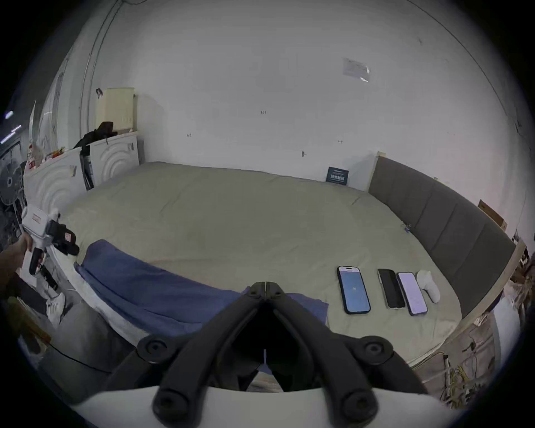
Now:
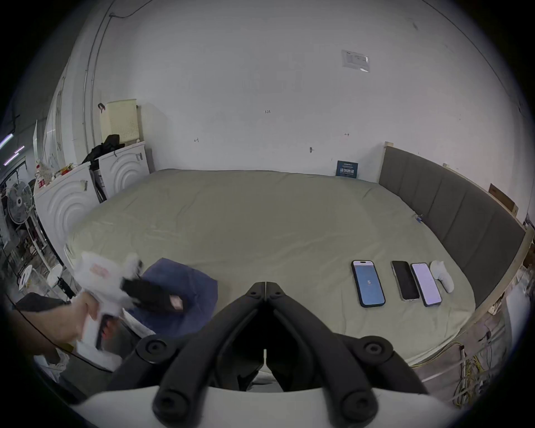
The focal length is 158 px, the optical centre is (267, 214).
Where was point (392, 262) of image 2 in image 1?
[378, 270]
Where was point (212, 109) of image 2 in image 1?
[208, 104]
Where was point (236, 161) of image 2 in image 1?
[227, 159]
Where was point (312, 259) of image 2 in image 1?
[298, 262]
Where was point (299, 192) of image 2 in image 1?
[288, 195]
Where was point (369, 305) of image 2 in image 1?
[353, 312]
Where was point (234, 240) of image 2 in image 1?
[219, 238]
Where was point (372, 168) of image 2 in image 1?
[363, 176]
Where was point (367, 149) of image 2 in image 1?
[360, 157]
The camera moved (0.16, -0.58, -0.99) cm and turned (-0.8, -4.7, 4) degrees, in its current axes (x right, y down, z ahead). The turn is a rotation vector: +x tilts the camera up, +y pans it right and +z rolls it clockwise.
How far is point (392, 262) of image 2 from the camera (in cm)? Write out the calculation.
In image 1: (378, 270)
Lens distortion: too large to triangulate
Depth ≈ 38.0 cm
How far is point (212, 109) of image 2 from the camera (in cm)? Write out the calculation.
In image 1: (208, 104)
Lens distortion: too large to triangulate
Depth ≈ 105.4 cm
